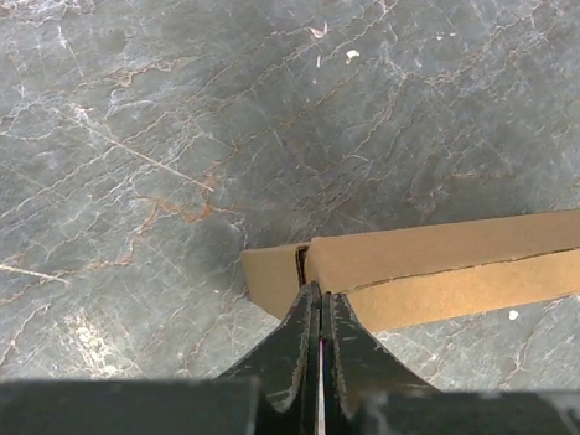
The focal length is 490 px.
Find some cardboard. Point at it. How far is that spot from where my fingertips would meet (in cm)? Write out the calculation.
Where the fingertips would meet: at (320, 299), depth ≈ 14.9 cm
Cardboard: at (410, 276), depth ≈ 14.3 cm
Ahead = object depth − fingertip depth = 14.3 − 14.9 = -0.6 cm
Right of the fingertips ≈ 2.7 cm
Down from the fingertips ≈ -0.7 cm
Distance = √(ahead² + right² + down²) = √((-0.6)² + 2.7² + (-0.7)²) = 2.9 cm
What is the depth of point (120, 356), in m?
0.26
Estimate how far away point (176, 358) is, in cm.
26.6
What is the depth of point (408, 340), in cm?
30.6
